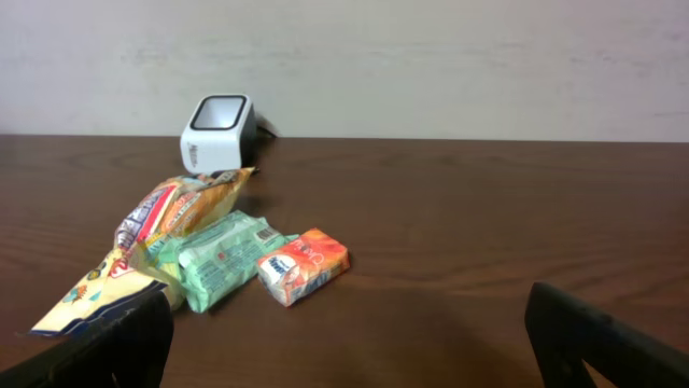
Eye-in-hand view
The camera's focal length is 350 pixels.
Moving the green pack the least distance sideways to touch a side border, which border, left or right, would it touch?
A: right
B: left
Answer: B
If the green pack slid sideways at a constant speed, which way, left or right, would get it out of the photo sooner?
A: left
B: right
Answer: A
